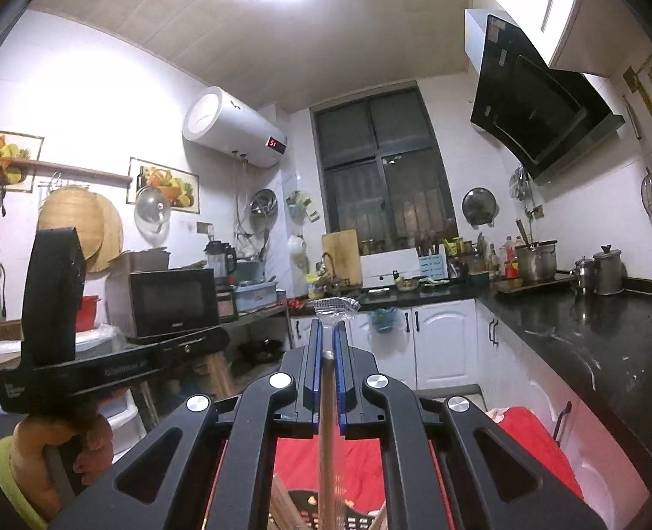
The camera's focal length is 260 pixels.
Say which is nearer to the lens: the surface at (148, 190) or the surface at (463, 119).
[A] the surface at (148, 190)
[B] the surface at (463, 119)
A
So how far away from us is the surface at (241, 204) in this picture?
[A] 1.15 m
[B] 0.37 m
[C] 2.04 m
[D] 0.65 m
C
What distance separates the surface at (241, 204) from the surface at (403, 253)?
[A] 5.01 m
[B] 1.38 m
[C] 2.63 m
B
How far does the surface at (518, 235) lie from the point of view of this shot?
[A] 1.67 m
[B] 2.47 m
[C] 0.76 m
[D] 1.13 m
A
Does the gap between the lens and the surface at (350, 250) exceed 1.5 m?
[A] Yes
[B] No
A
Which is further into the scene, the surface at (403, 253) or the surface at (181, 381)?
[A] the surface at (403, 253)
[B] the surface at (181, 381)
A
Can you measure the surface at (518, 235) to the surface at (148, 190)?
[A] 1.62 m
[B] 2.60 m
B
